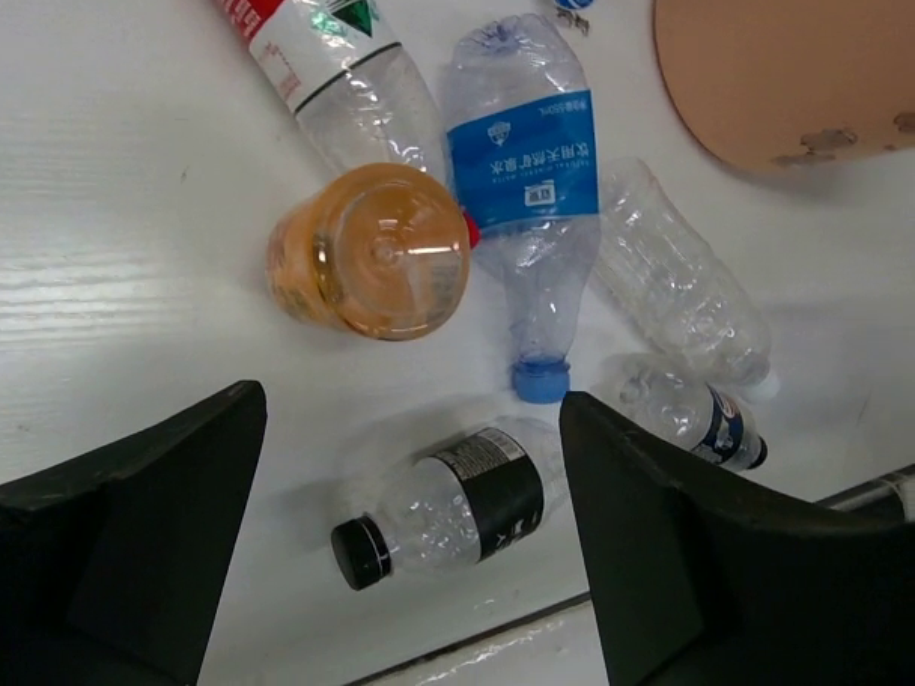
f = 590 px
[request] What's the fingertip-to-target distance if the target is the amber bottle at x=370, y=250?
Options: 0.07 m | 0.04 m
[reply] 0.07 m
